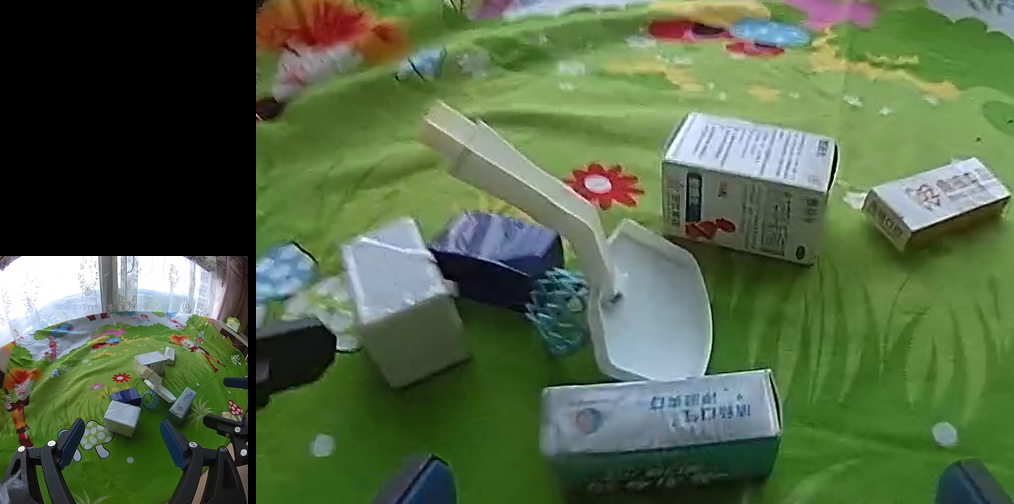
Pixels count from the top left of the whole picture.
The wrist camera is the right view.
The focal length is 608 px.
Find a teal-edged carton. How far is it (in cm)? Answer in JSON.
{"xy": [659, 431], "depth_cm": 16.9}
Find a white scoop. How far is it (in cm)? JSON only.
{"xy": [590, 254], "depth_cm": 19.1}
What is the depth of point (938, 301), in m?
0.242
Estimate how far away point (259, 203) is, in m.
0.269
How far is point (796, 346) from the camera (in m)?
0.227
